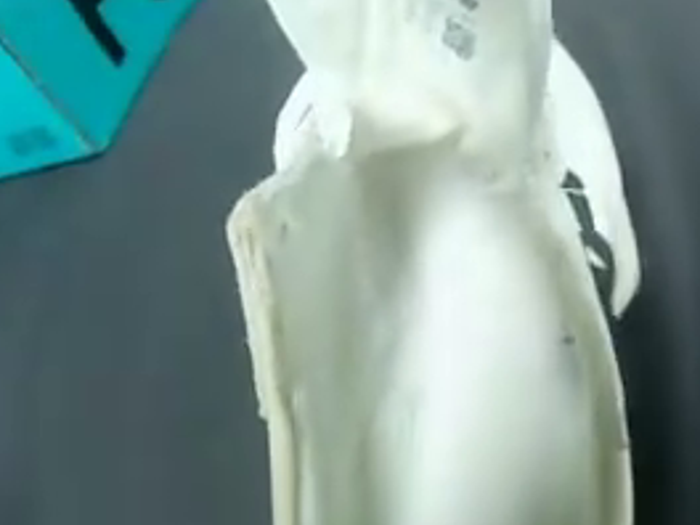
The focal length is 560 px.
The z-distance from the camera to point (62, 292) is 0.282 meters.
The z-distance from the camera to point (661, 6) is 0.273 meters.
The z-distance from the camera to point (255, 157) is 0.281 meters.
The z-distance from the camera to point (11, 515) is 0.229 meters.
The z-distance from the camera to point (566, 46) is 0.268 meters.
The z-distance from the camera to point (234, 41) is 0.344 meters.
